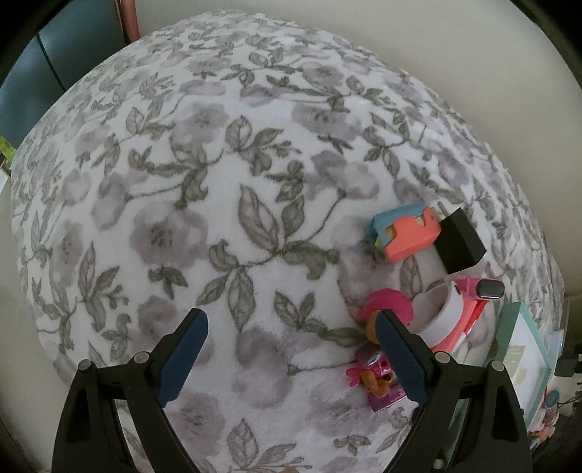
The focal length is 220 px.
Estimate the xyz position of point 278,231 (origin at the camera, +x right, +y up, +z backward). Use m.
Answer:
(-0.009, 0.014, -0.169)

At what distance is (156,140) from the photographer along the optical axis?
0.587ft

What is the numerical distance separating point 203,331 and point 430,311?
165mm

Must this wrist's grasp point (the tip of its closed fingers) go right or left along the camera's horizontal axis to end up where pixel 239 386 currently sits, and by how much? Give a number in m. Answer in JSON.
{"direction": "left", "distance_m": 0.036}

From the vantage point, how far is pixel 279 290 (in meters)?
0.158

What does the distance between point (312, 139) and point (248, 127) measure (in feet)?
0.209

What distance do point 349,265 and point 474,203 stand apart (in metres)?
0.204

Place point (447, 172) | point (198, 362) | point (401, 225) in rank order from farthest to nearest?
point (447, 172) → point (401, 225) → point (198, 362)

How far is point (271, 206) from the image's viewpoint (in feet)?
0.571

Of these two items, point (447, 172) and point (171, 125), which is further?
point (447, 172)

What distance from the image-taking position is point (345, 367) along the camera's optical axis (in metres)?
0.149

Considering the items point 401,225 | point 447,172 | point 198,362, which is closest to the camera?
point 198,362

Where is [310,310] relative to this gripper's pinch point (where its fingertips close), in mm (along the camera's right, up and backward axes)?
(15, -9, -27)

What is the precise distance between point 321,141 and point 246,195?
0.093 meters

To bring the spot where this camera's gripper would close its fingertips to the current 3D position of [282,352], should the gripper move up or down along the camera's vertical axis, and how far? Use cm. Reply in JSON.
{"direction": "down", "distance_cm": 3.8}

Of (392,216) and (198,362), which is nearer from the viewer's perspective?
(198,362)

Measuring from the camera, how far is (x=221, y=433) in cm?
12.3

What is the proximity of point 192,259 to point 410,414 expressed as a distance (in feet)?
0.764

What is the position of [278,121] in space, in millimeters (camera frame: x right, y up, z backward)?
(-12, 127, -195)

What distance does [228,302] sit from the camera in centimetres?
15.2

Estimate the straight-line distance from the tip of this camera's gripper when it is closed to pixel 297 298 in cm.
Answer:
2.9

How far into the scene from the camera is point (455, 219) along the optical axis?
154 millimetres

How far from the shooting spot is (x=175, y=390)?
0.219 ft

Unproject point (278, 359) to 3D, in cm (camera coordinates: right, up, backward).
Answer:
(-0.8, -7.7, -14.6)

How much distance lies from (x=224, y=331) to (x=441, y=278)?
0.641 ft

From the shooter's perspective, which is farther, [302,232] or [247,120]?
[247,120]

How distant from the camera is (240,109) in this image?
19.5cm
